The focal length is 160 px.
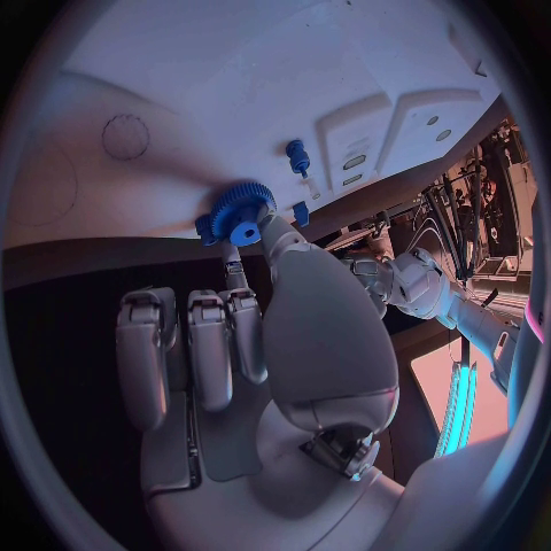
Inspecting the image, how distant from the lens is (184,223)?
13.1 cm

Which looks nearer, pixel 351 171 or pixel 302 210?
pixel 351 171

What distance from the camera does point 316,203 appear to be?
21.1 centimetres

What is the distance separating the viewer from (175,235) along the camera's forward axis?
14.3 cm

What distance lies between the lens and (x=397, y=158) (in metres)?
0.123

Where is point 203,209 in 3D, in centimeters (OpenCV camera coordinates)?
(-6.0, -4.7, 12.5)

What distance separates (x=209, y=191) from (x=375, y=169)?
0.188m

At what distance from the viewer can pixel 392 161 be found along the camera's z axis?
125mm

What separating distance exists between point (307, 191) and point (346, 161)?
0.058 m

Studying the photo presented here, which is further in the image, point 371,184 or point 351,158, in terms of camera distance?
point 371,184

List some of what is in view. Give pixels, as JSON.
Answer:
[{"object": "gear", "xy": [239, 214]}, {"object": "board", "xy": [230, 93]}]

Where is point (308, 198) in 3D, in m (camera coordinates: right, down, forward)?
(0.047, -0.079, 0.185)

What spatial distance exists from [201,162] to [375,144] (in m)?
0.138

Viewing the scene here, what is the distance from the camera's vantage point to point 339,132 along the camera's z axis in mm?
80

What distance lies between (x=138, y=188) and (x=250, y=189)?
0.081m

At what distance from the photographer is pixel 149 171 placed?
6.3cm

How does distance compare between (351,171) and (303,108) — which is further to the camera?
(351,171)

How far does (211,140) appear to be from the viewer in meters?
0.068
